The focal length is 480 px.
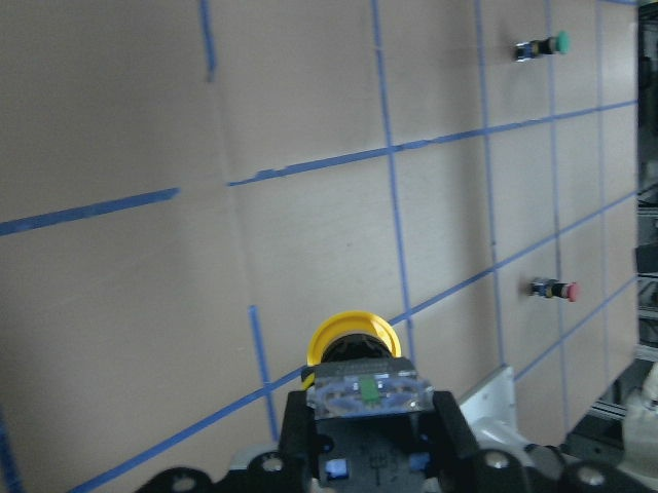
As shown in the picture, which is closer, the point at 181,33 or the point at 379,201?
the point at 181,33

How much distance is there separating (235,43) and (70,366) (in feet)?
1.204

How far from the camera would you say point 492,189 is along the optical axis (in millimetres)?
821

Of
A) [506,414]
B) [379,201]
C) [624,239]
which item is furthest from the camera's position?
[624,239]

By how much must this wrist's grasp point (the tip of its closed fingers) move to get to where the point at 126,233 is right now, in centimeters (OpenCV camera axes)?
(-21.2, -7.0, 30.1)

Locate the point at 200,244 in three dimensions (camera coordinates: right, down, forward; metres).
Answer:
(-0.141, -0.001, 0.508)

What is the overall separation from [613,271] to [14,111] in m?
1.209

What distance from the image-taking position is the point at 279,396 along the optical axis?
57.9 centimetres

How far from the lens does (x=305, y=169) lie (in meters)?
0.582

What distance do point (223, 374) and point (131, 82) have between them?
12.56 inches

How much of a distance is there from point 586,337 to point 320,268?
2.558 ft

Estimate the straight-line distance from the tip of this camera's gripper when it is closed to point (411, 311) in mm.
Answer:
566

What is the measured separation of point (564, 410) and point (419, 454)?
1070 mm

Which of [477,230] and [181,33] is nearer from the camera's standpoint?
[181,33]

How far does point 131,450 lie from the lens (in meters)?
0.479

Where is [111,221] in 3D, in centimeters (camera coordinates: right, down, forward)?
(-21.1, -2.3, 45.1)

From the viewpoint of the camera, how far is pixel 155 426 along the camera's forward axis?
19.40 inches

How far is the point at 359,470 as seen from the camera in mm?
134

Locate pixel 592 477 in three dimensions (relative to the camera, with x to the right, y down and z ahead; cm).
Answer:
(5.6, 5.0, 10.1)

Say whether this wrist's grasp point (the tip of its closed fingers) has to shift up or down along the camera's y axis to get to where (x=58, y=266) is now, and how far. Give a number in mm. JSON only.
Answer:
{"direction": "up", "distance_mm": 40}

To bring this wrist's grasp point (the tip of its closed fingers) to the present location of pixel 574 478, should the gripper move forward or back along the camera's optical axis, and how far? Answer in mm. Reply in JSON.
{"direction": "back", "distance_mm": 57}

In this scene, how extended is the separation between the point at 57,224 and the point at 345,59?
39.0cm

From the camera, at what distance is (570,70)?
0.959 meters

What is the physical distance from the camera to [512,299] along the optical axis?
2.868 ft

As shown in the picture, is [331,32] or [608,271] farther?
[608,271]

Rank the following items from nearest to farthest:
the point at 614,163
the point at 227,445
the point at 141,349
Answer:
the point at 141,349
the point at 227,445
the point at 614,163

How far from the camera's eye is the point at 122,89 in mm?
449
